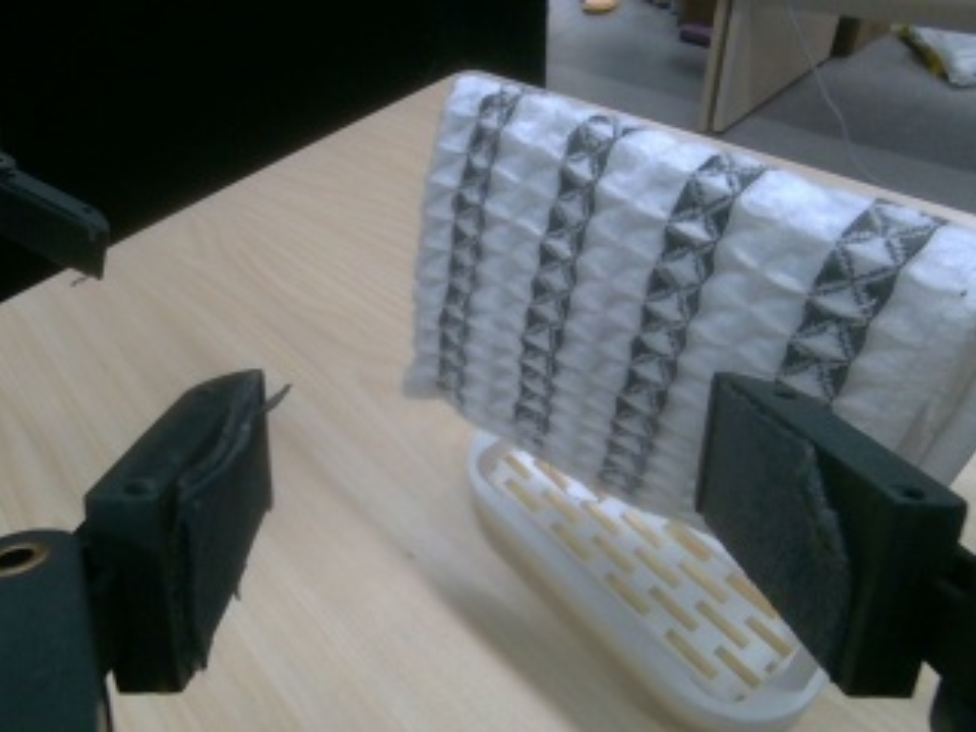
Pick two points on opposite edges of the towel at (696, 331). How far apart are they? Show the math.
Physical size ≈ 14.0 cm
Opposite edges: (423, 242), (947, 414)
Size in the image = sqrt((947 - 423)^2 + (414 - 242)^2) = 552 px
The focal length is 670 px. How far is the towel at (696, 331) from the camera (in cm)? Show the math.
Depth = focal length * physical size / size in the image = 670 * 14.0 / 552 = 17.0 cm
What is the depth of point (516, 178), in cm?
17.9
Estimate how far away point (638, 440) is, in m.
0.189
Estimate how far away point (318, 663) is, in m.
0.276
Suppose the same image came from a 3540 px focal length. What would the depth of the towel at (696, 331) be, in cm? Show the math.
Depth = focal length * physical size / size in the image = 3540 * 14.0 / 552 = 89.8 cm
